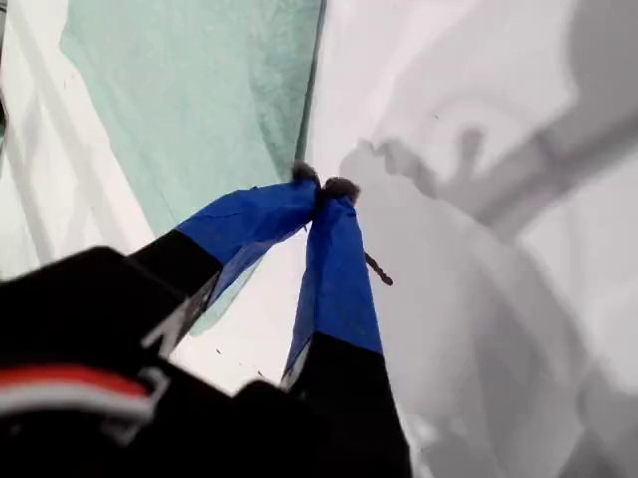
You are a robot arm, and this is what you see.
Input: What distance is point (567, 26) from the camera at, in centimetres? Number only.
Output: 12.6
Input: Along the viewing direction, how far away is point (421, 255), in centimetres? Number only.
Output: 17.4
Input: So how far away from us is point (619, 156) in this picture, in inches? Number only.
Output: 4.9
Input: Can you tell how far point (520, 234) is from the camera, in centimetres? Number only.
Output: 14.7
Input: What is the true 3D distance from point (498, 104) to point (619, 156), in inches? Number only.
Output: 1.4
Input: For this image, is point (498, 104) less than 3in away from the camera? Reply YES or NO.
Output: NO.
